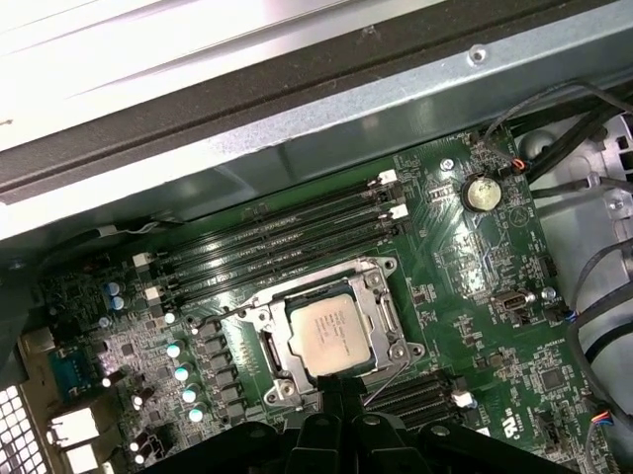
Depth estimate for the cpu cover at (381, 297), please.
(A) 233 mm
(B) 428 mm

A

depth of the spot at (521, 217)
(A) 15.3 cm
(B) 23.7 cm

B

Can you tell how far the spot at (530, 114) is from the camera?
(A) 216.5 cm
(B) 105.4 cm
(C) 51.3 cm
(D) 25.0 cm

D

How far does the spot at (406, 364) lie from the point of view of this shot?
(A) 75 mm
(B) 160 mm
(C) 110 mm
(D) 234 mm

D

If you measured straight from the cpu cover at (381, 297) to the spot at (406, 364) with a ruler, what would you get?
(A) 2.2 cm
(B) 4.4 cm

B

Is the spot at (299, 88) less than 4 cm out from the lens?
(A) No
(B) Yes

A

